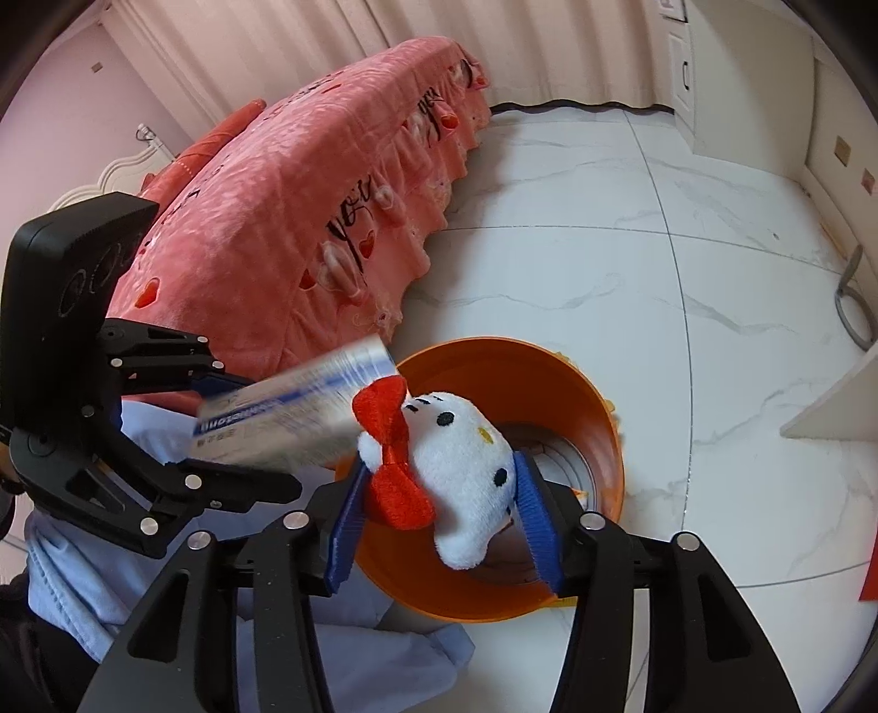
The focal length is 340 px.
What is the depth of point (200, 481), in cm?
10.3
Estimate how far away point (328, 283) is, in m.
0.506
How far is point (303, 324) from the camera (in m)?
0.456
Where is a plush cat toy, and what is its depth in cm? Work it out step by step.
Location: (437, 459)
Opposite edges: (359, 423), (509, 514)
Apparent span = sqrt((509 - 359)**2 + (514 - 423)**2) = 175 px
Real span ~ 5.8 cm
Depth = focal length * real span / apparent span = 340 * 5.8 / 175 = 11.3 cm
